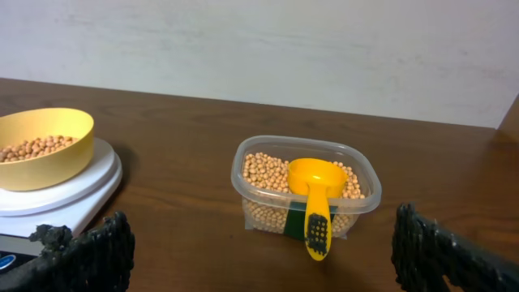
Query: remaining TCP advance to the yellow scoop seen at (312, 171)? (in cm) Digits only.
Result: 20.4
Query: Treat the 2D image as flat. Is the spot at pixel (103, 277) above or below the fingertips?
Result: below
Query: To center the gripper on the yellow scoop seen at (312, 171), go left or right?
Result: right
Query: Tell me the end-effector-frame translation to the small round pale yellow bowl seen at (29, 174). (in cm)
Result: left: 21.9, down: 5.9 and forward: 14.2
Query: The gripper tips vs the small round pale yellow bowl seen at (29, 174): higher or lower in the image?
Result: lower
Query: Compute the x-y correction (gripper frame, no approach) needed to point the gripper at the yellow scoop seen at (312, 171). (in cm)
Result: right: 6.6 and down: 9.0
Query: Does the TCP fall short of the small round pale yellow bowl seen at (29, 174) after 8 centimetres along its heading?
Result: yes
